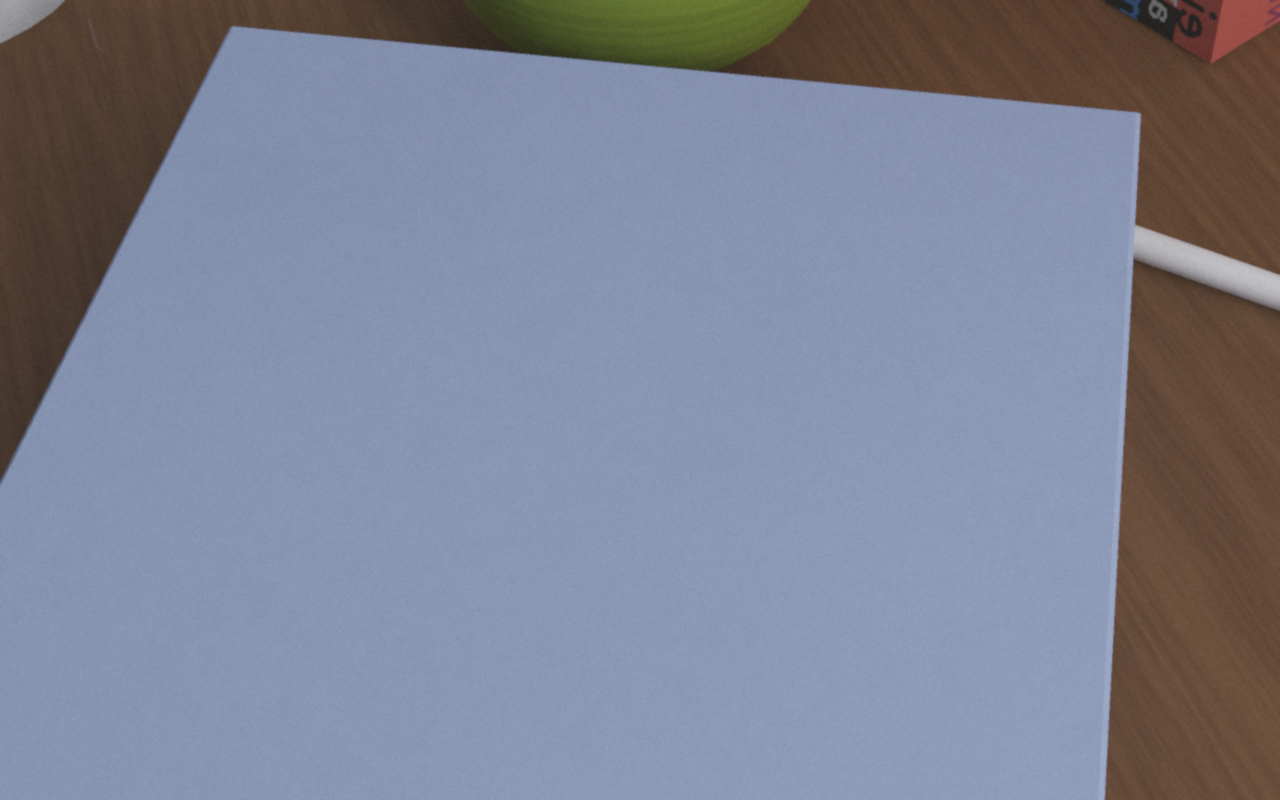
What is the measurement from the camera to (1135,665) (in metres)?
0.332

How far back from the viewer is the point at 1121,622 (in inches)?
13.27

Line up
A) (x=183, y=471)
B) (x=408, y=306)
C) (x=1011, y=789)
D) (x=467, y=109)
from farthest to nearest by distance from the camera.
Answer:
(x=467, y=109)
(x=408, y=306)
(x=183, y=471)
(x=1011, y=789)

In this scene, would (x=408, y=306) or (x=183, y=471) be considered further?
(x=408, y=306)

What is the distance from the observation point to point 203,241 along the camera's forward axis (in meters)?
0.333

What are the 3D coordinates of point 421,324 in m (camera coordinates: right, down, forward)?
(-0.031, -0.011, 0.320)

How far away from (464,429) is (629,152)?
0.200 ft

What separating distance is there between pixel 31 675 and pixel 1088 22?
0.818ft

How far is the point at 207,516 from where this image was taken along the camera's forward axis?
0.972 ft

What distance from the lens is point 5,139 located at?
42.1cm

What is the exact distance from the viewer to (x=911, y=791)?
0.264m

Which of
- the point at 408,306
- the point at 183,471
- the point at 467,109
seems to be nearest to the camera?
the point at 183,471

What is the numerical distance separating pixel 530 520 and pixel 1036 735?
0.230 feet

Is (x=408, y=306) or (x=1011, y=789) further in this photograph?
(x=408, y=306)

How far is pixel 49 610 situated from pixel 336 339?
2.25 inches

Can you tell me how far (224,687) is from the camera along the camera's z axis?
0.909 feet

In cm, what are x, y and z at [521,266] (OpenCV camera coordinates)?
(-1.7, -1.9, 32.8)

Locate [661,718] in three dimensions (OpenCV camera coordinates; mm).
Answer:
(3, 38, 272)

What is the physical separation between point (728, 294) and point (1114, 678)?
79mm

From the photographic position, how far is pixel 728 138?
347 millimetres

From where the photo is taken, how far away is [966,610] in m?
0.283

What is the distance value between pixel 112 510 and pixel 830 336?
0.327 ft

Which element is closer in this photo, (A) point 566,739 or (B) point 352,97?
(A) point 566,739
